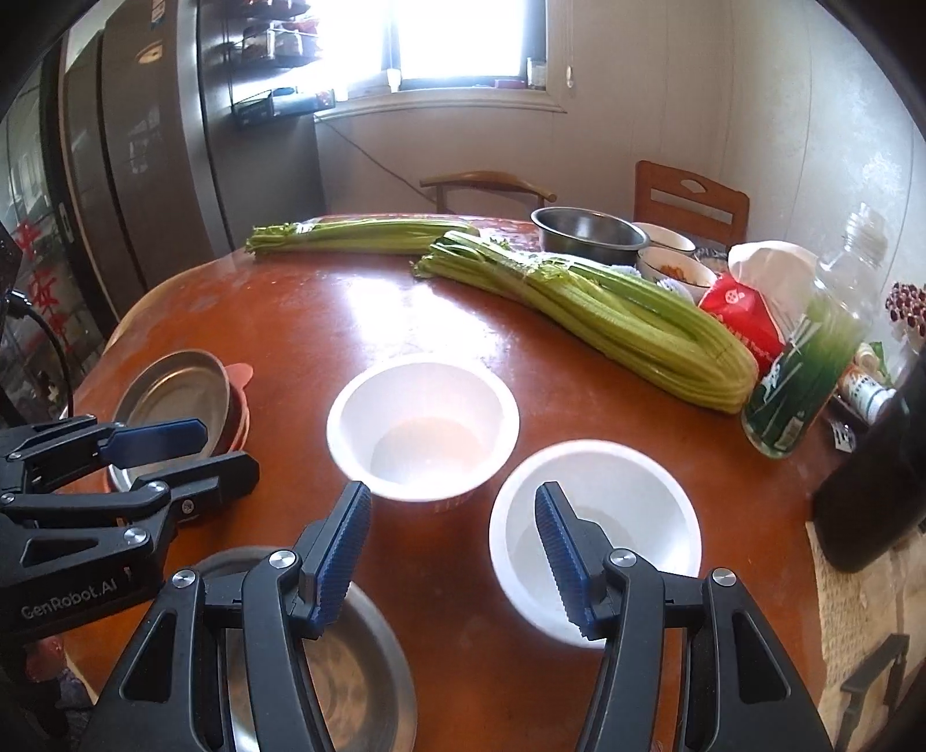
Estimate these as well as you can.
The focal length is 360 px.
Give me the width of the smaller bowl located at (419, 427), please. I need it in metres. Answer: A grasp on the smaller bowl located at (419, 427) requires a jaw opening of about 0.108 metres.
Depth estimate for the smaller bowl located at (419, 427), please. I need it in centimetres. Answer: Relative to the camera, the smaller bowl located at (419, 427) sits at a depth of 25.7 centimetres.
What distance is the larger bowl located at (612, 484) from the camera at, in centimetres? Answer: The estimated depth of the larger bowl located at (612, 484) from the camera is 18.5 centimetres.
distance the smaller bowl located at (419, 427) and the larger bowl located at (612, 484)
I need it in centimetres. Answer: The Euclidean distance from the smaller bowl located at (419, 427) to the larger bowl located at (612, 484) measures 13.9 centimetres.
